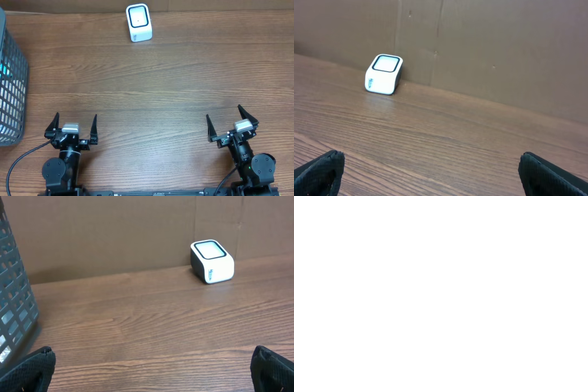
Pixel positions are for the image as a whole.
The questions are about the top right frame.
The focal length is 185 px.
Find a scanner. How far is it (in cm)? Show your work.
Location: (383, 74)
Edge pixels: (366, 70), (399, 77)
Apparent size = √((399 - 366)² + (77 - 70)²) = 34 px
Physical size ≈ 9.6 cm
Depth = focal length · physical size / apparent size = 185 · 9.6 / 34 = 52.2 cm
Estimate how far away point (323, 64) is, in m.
0.705
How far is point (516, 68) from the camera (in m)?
0.557
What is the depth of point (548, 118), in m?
0.559
